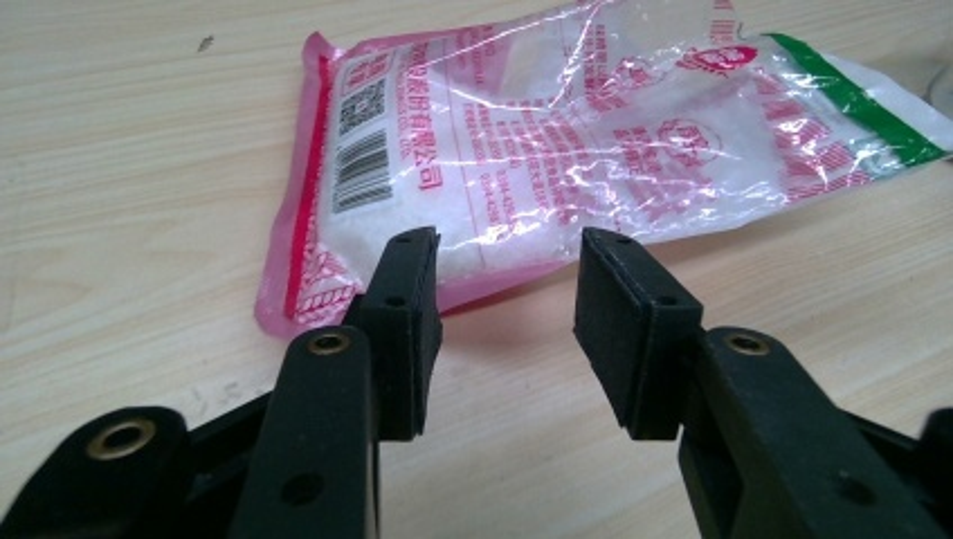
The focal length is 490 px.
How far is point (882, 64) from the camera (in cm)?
28.4
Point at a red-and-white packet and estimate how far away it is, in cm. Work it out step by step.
Pixel: (594, 113)
Edges: (289, 187), (889, 80)
Size in pixels = sqrt((889 - 289)^2 + (187 - 80)^2) = 609 px
Physical size: about 21.6 cm
Depth = focal length * physical size / size in pixels = 490 * 21.6 / 609 = 17.4 cm
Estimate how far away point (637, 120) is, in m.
0.163
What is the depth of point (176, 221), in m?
0.189
